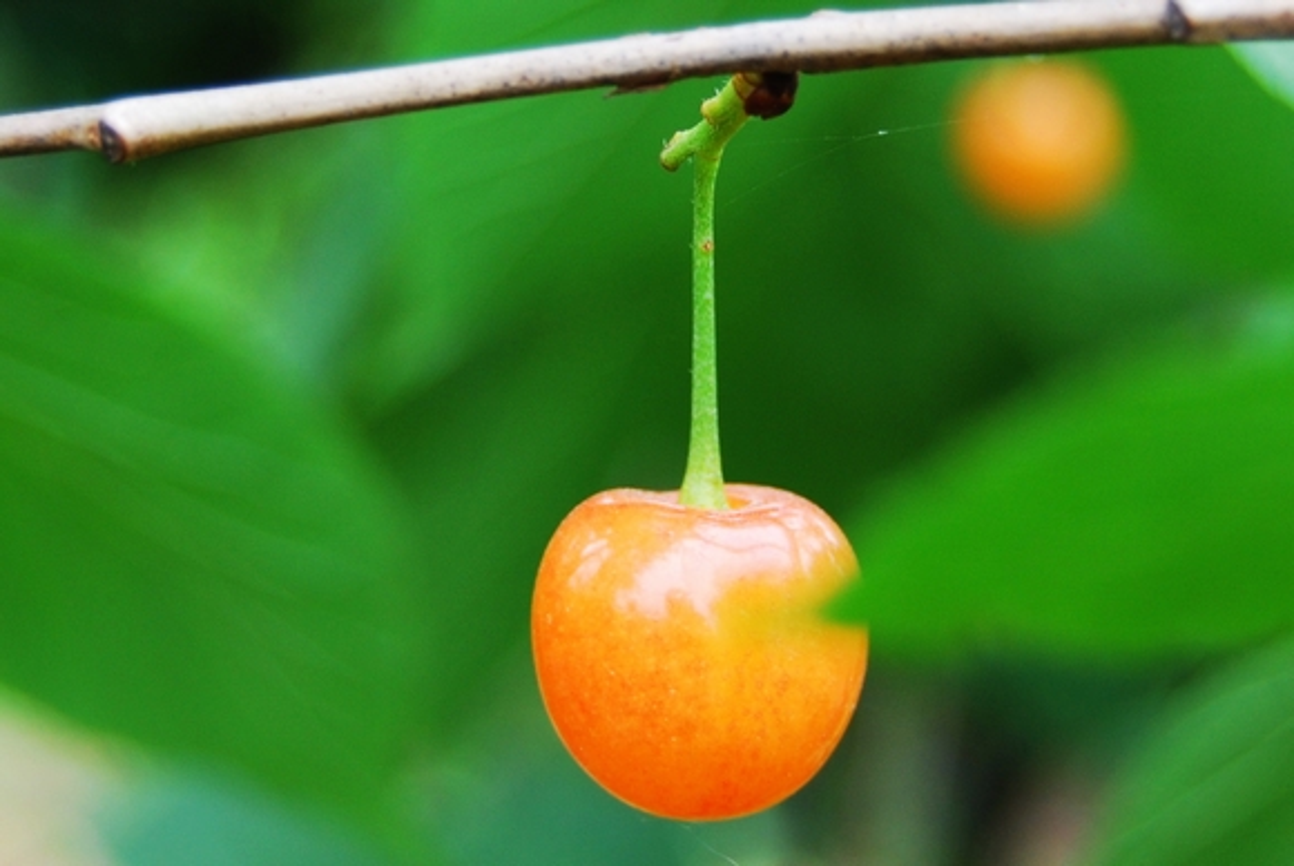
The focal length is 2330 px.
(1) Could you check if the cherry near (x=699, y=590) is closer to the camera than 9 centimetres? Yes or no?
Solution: no
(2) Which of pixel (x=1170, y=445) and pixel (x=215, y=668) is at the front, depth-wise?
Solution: pixel (x=1170, y=445)
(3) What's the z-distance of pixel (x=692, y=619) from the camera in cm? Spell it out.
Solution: fourteen centimetres
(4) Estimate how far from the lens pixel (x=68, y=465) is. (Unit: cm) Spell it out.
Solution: nineteen centimetres
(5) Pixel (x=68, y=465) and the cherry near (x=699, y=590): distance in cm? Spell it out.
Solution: seven centimetres
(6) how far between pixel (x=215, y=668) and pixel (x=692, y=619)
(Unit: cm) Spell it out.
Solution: eight centimetres
